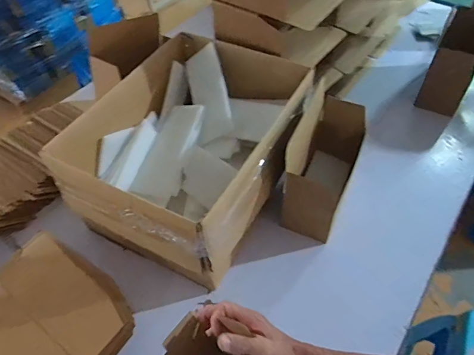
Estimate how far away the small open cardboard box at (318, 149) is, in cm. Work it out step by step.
Opposite edges: (340, 99), (291, 230)
Actual size ≈ 34.0 cm
Size in pixels = √((340 − 291)² + (230 − 99)²) = 140 px
Focal length ≈ 380 px
Distance = focal length × actual size / size in pixels = 380 × 34.0 / 140 = 92.3 cm
